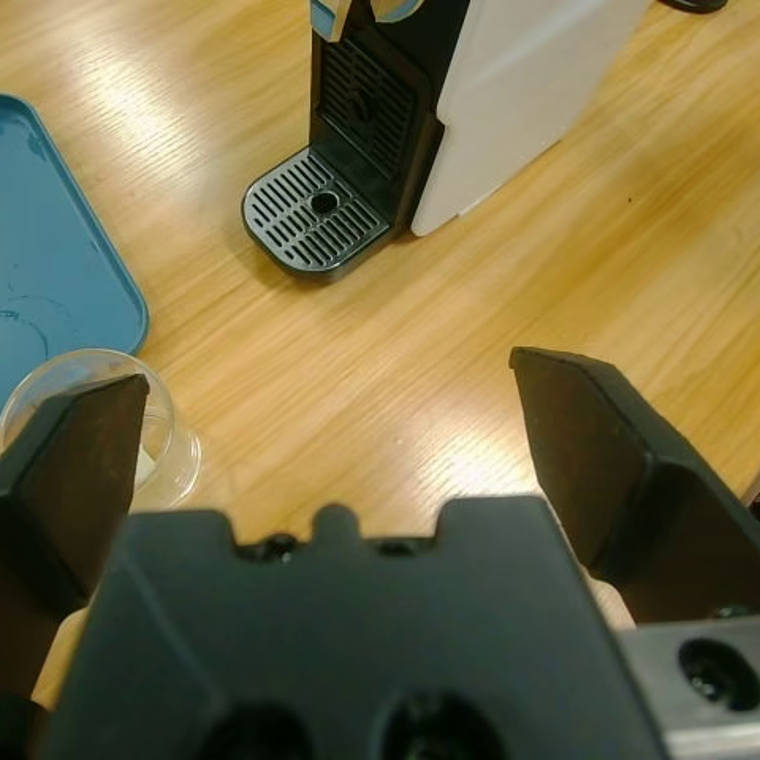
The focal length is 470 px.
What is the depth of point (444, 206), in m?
0.315
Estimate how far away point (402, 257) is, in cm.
33.5
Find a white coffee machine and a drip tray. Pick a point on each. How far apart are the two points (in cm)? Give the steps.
White coffee machine: pixel (440, 95), depth: about 21.9 cm
Drip tray: pixel (314, 222), depth: about 30.7 cm
Gap across the image: about 6.5 cm
Depth gap = 30.7 - 21.9 = 8.8 cm
Straight-line distance = sqrt(gap across the image^2 + depth gap^2) = sqrt(6.5^2 + 8.8^2) = 10.9 cm
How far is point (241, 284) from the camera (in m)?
0.319
